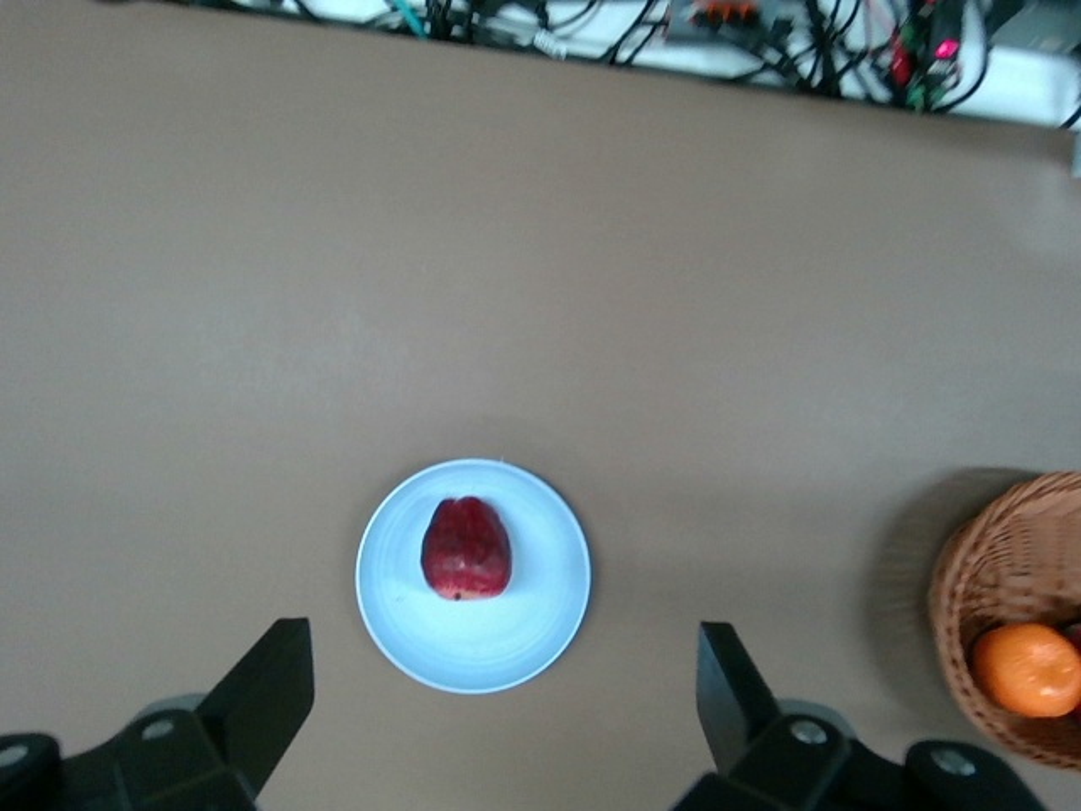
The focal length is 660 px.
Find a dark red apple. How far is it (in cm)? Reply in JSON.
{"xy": [467, 544], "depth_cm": 50.9}
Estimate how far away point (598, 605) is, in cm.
58.3
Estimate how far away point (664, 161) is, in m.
0.588
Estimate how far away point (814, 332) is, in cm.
58.9
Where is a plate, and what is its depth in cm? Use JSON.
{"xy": [470, 646], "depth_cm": 57.0}
